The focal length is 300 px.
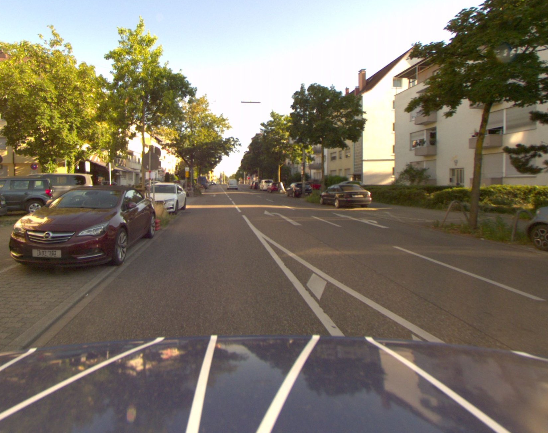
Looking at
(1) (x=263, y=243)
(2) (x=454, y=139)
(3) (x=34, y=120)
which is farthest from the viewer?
(2) (x=454, y=139)

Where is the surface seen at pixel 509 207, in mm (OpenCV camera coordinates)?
(10848, -590, 17045)

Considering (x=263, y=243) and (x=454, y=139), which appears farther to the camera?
(x=454, y=139)

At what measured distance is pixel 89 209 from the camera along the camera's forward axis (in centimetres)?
645

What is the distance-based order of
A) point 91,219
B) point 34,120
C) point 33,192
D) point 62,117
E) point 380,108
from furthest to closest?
point 380,108 → point 62,117 → point 34,120 → point 33,192 → point 91,219

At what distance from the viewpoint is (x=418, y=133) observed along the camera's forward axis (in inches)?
1214

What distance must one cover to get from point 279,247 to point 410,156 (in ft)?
92.2

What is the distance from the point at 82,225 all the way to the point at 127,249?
48.5 inches

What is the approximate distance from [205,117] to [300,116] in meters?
17.0

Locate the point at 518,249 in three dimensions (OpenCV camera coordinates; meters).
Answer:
(5.79, 0.75, 8.92)

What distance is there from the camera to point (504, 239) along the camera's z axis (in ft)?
30.7

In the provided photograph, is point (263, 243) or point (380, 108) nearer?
point (263, 243)

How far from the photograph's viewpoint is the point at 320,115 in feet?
77.6

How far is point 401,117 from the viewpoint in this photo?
32.9 metres

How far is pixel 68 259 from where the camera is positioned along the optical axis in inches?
165

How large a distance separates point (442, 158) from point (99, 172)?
33842 mm

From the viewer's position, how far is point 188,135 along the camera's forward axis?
104ft

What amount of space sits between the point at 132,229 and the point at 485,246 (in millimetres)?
9002

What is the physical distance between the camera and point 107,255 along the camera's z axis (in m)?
4.63

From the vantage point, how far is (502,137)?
2257 centimetres

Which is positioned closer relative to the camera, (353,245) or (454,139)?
(353,245)

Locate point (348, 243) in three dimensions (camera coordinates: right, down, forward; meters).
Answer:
(1.81, 0.67, 8.56)

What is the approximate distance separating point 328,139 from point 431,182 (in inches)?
492
